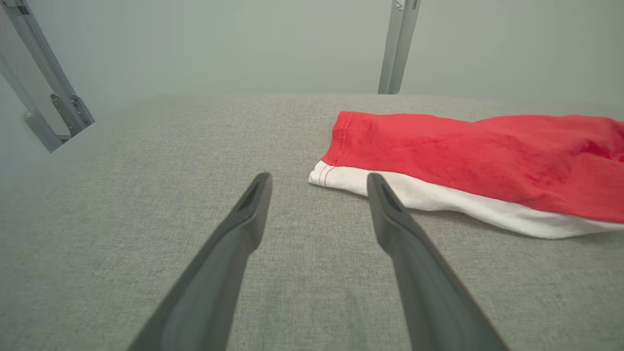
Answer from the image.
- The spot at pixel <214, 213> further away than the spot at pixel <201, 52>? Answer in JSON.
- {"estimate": false}
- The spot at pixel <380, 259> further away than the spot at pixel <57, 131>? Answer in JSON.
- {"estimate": false}
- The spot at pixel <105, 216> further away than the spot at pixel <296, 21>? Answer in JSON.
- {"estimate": false}
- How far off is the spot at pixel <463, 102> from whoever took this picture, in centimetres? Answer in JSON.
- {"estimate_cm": 35.2}
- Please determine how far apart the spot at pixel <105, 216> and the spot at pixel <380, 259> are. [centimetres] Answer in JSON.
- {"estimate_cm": 21.9}
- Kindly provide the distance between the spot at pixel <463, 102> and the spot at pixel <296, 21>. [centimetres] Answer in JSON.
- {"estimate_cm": 40.5}
